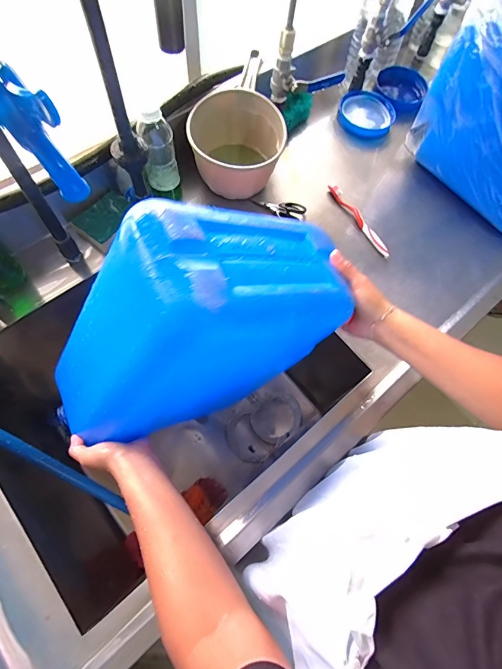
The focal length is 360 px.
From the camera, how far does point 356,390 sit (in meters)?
0.582

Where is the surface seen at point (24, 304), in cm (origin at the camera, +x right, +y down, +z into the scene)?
(-40.7, -5.4, 64.5)

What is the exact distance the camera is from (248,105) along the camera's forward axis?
2.145 ft

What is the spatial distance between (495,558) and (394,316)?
12.53 inches

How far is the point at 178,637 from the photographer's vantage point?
0.336m

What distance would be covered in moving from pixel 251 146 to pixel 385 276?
14.38 inches

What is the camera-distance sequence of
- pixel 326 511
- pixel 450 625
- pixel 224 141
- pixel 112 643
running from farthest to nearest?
pixel 224 141 → pixel 112 643 → pixel 326 511 → pixel 450 625

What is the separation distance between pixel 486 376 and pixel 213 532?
436mm

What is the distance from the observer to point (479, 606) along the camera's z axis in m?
0.185

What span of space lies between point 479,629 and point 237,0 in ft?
2.874

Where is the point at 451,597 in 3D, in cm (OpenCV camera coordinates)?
(11.0, 14.5, 19.7)

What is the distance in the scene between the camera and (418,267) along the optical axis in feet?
2.192

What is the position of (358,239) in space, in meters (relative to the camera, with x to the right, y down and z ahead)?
(0.202, -0.180, 0.677)

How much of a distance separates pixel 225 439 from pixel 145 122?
2.187ft

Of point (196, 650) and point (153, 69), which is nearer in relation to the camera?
point (196, 650)

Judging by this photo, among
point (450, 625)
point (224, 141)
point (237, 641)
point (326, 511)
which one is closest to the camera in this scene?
point (450, 625)

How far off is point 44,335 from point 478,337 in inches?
70.54

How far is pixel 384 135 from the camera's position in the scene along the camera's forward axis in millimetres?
779

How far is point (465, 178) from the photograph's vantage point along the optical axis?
66.8cm

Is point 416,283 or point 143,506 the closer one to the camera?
point 143,506

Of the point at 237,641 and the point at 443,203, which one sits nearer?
the point at 237,641

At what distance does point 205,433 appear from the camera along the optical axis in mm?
873

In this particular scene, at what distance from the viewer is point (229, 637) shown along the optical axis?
32.4 centimetres
